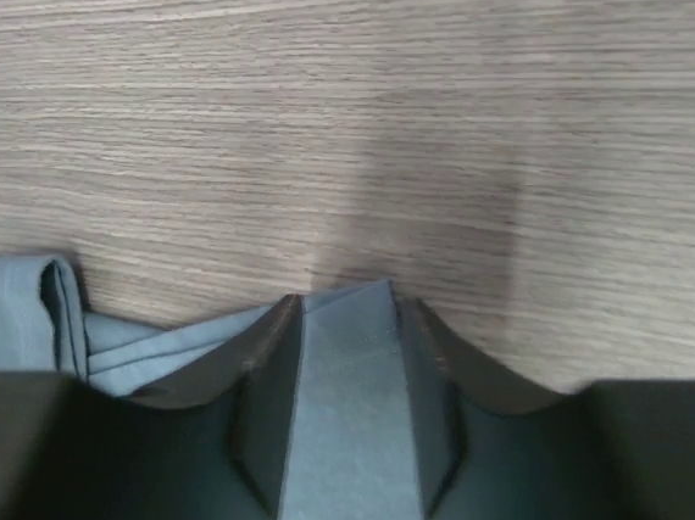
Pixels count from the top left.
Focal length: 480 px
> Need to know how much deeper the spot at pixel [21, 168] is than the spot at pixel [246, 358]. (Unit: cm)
11.3 centimeters
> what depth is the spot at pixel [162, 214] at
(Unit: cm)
18.1 centimeters
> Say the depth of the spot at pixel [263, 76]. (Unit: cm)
15.4 centimeters
